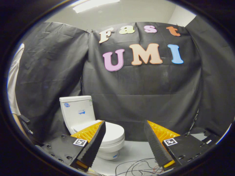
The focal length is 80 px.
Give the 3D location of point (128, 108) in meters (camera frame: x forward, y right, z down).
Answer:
(0.880, 0.127, 0.264)

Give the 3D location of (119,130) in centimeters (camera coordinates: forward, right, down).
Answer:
(51.0, 0.1, 35.2)

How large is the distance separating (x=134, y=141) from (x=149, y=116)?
463 mm

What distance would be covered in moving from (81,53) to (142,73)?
92.9 centimetres

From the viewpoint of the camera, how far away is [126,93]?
2.926 feet

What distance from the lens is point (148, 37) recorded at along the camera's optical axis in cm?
74.4

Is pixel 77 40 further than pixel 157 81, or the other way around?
pixel 77 40

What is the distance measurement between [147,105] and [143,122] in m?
0.24

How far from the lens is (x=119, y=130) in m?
0.51

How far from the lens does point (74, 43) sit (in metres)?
0.91

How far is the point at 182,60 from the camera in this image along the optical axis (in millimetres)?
621

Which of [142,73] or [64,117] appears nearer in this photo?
[64,117]

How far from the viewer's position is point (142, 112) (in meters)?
0.82

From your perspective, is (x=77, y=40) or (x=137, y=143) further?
(x=77, y=40)

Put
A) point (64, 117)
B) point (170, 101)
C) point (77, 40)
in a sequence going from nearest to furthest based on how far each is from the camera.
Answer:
1. point (64, 117)
2. point (170, 101)
3. point (77, 40)

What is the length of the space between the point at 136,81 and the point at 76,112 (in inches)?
28.24

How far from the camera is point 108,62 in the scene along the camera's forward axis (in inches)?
37.88

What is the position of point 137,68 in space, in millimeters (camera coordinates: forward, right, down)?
(833, 216, -243)

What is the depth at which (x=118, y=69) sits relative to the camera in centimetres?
91.7

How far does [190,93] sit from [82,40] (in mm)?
1759

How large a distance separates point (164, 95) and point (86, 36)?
1583 millimetres

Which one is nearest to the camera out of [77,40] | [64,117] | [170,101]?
[64,117]

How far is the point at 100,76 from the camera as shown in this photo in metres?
1.02
